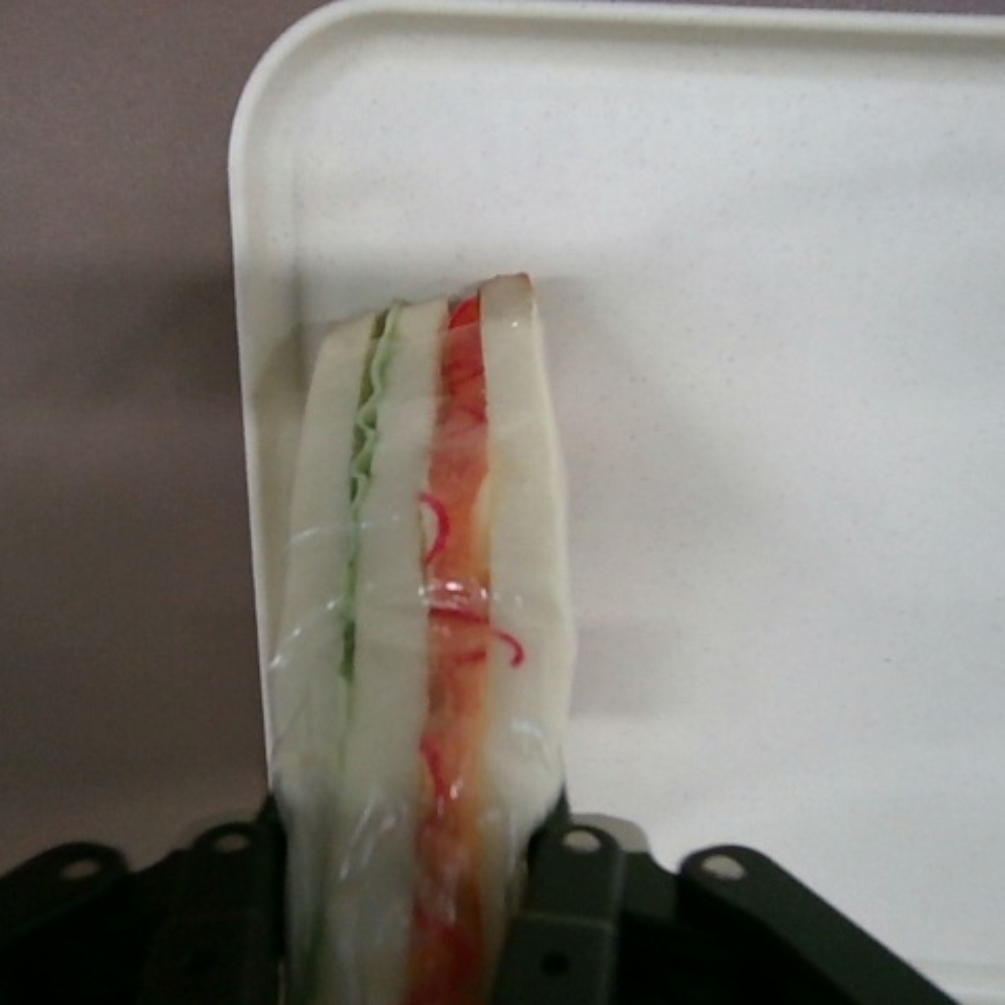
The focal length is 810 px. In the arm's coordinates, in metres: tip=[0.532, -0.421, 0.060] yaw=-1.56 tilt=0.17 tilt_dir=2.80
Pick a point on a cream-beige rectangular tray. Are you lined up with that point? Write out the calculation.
Cream-beige rectangular tray: pixel (861, 419)
Where the gripper would land: (457, 637)
Error right in the image: about 0.098 m
Error up in the image: about 0.060 m
Image right, in the arm's axes = (cos(yaw), sin(yaw)) = (cos(-1.56), sin(-1.56)) = (0.011, -1.000)
Image up, in the arm's axes = (-sin(yaw), cos(yaw)) = (1.000, 0.011)
Move = error right * image right + error up * image up = 0.098 * (0.011, -1.000) + 0.060 * (1.000, 0.011) = (0.061, -0.097) m
New position = tip + move = (0.532, -0.421) + (0.061, -0.097) = (0.593, -0.518) m
Distance to move = sqrt(0.061^2 + (-0.097)^2) = 0.115 m
Lined up (within 0.02 m)? 0.115 >= 0.02, so no
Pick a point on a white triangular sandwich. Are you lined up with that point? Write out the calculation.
White triangular sandwich: pixel (421, 627)
Where the gripper would land: (457, 637)
Error right in the image: about 0.002 m
Error up in the image: about 0.045 m
Image right, in the arm's axes = (cos(yaw), sin(yaw)) = (cos(-1.56), sin(-1.56)) = (0.011, -1.000)
Image up, in the arm's axes = (-sin(yaw), cos(yaw)) = (1.000, 0.011)
Move = error right * image right + error up * image up = 0.002 * (0.011, -1.000) + 0.045 * (1.000, 0.011) = (0.045, -0.002) m
New position = tip + move = (0.532, -0.421) + (0.045, -0.002) = (0.577, -0.423) m
Distance to move = sqrt(0.045^2 + (-0.002)^2) = 0.045 m
Lined up (within 0.02 m)? 0.045 >= 0.02, so no
